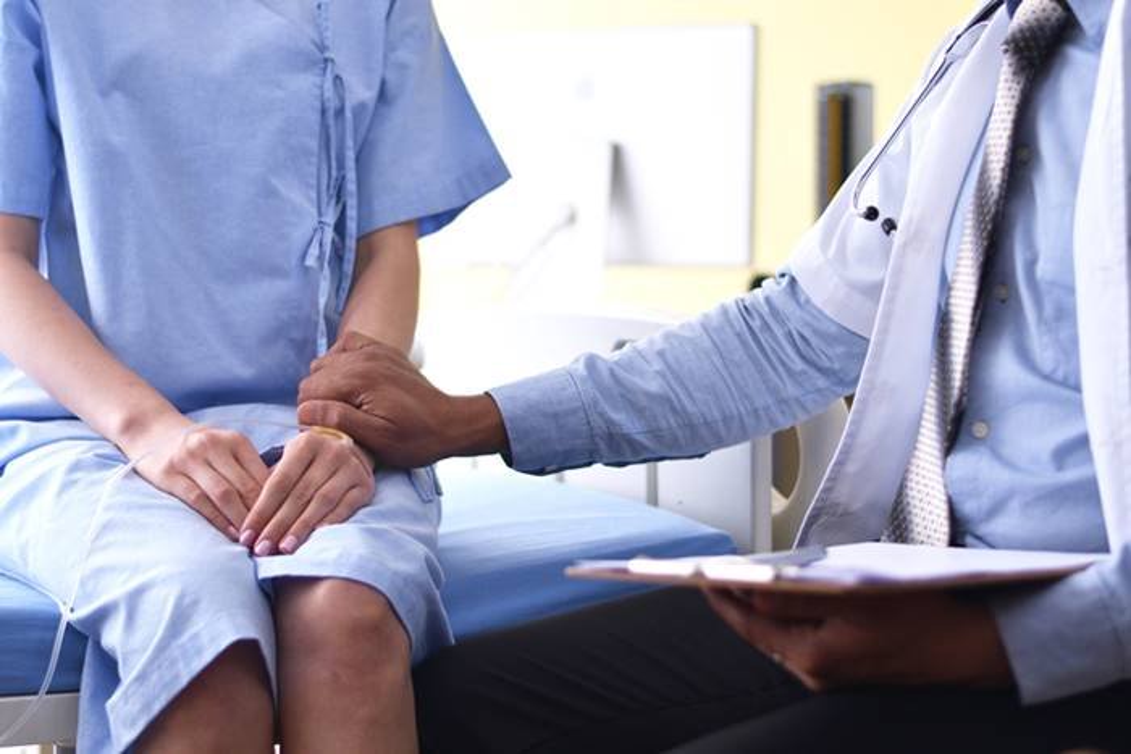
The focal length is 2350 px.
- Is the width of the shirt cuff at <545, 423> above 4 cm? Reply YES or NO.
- YES
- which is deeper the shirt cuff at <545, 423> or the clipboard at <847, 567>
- the shirt cuff
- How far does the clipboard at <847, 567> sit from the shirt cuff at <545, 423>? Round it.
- 49 cm
